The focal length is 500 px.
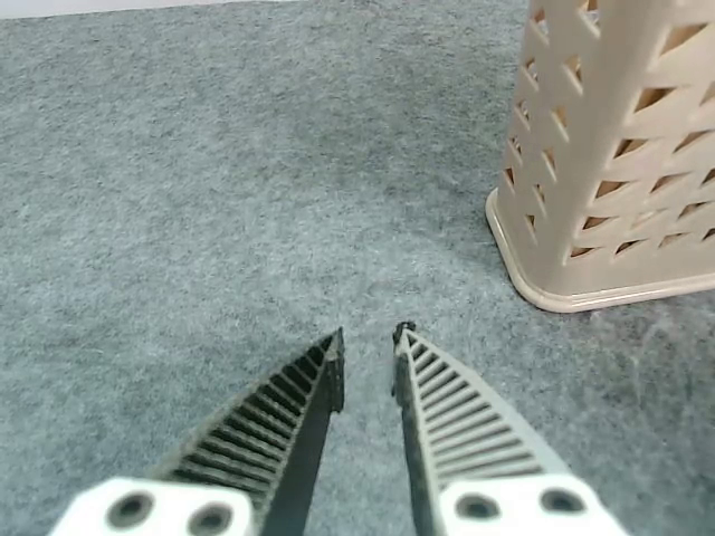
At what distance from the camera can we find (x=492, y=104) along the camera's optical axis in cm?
28.4

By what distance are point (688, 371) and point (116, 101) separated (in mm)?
330

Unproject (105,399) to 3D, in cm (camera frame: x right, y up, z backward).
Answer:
(-9.5, -5.0, -19.2)

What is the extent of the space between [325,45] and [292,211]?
152mm

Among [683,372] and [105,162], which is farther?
[105,162]

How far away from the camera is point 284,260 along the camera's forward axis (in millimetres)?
226

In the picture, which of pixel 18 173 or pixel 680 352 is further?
pixel 18 173

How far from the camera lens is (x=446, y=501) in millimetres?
70

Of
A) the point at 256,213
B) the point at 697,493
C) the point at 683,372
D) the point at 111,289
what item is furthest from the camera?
the point at 256,213

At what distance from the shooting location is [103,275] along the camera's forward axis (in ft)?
0.751

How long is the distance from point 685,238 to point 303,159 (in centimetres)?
17.7

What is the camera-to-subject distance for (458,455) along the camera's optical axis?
85 millimetres

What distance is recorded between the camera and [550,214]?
0.173m

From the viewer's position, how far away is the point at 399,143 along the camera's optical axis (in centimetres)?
26.9

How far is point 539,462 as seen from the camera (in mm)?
81

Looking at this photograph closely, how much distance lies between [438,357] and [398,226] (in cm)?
12.5

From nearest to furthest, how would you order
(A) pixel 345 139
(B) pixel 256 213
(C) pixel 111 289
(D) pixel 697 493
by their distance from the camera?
(D) pixel 697 493, (C) pixel 111 289, (B) pixel 256 213, (A) pixel 345 139

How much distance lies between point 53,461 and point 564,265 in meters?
0.194

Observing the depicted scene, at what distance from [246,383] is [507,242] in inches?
4.74

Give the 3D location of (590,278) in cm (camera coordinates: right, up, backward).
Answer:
(8.6, -0.4, -18.7)

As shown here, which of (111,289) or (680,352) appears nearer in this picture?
(680,352)

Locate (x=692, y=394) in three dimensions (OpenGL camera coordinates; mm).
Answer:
(116, -44, -175)

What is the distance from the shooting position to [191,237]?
9.42 inches
